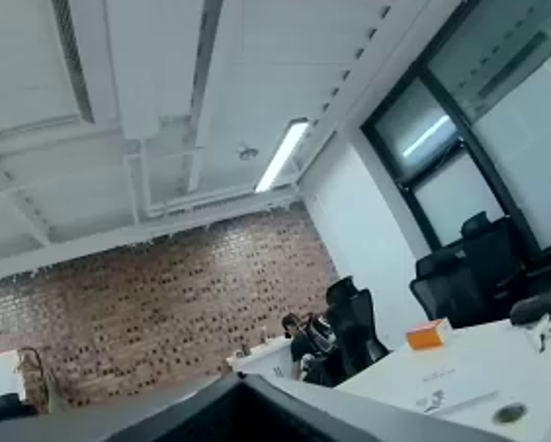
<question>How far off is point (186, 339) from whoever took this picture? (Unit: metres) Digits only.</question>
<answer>2.981</answer>
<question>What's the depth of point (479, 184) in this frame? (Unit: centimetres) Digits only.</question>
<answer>234.7</answer>
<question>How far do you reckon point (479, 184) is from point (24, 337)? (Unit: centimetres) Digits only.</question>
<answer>472.3</answer>
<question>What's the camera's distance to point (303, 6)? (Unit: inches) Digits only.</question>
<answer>73.7</answer>
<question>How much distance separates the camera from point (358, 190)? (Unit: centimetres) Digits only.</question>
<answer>324.5</answer>
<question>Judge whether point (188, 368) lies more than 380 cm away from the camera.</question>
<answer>no</answer>
